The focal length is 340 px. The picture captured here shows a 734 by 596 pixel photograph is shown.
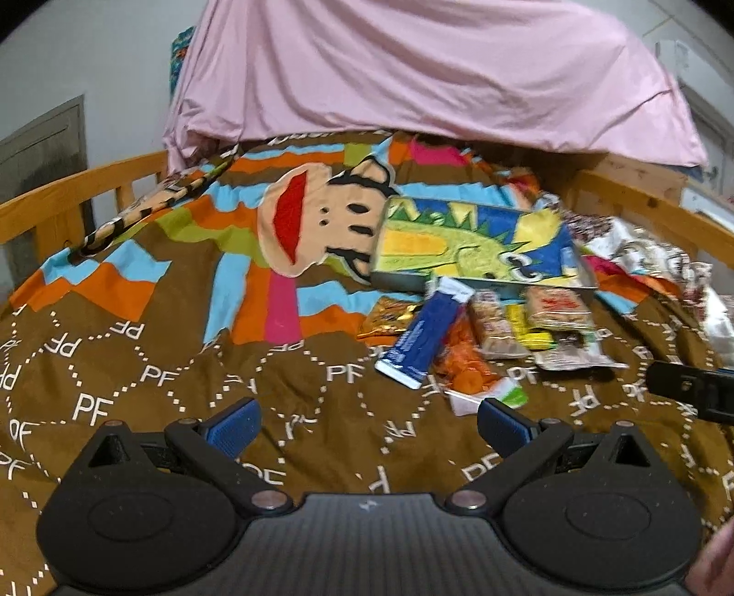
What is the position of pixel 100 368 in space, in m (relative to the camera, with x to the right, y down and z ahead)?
(-0.231, 0.043, 0.222)

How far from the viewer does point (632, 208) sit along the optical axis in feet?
1.796

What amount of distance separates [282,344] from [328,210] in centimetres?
35.5

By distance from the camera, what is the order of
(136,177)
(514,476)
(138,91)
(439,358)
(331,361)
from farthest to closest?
(138,91) → (136,177) → (439,358) → (331,361) → (514,476)

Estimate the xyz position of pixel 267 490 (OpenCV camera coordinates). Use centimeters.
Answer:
(-2.1, 3.6, 6.2)

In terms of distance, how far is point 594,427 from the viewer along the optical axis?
24.8 centimetres

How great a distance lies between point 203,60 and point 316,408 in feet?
3.328

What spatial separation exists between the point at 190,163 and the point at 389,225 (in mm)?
591

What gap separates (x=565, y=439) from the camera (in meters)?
0.078

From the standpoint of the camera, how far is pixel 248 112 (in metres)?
0.798

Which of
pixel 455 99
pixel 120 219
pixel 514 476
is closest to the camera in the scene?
pixel 514 476

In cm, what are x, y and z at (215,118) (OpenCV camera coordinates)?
(-40.8, -53.1, 71.9)

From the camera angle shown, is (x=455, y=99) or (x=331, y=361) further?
(x=455, y=99)

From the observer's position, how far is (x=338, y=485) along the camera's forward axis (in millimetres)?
195

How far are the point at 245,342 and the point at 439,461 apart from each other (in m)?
0.217

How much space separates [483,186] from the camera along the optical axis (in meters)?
0.675

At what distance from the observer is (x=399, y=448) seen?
22.4cm

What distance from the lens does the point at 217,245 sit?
456 mm

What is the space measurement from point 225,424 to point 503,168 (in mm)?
879

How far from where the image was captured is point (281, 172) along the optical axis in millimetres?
647

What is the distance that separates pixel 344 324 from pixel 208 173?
54.6 cm

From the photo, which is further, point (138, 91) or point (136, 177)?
point (138, 91)

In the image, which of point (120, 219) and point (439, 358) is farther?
point (120, 219)
